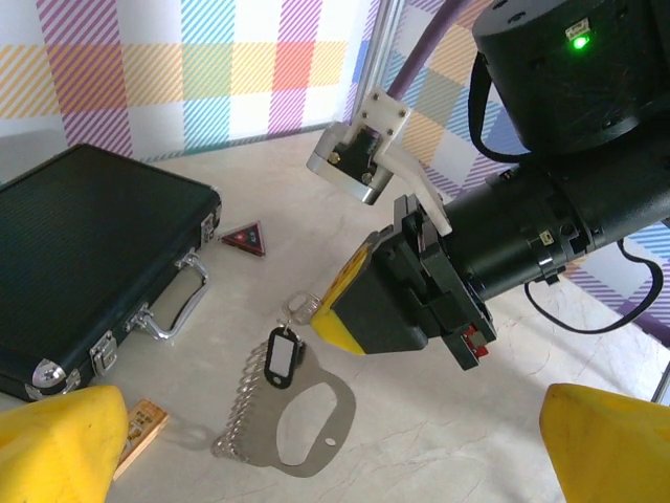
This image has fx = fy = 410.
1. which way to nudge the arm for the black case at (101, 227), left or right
Left.
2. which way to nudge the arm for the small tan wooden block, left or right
Left.
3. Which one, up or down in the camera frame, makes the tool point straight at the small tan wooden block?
Down.
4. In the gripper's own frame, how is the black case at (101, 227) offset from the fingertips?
Left 240 mm; down 92 mm; forward 330 mm.
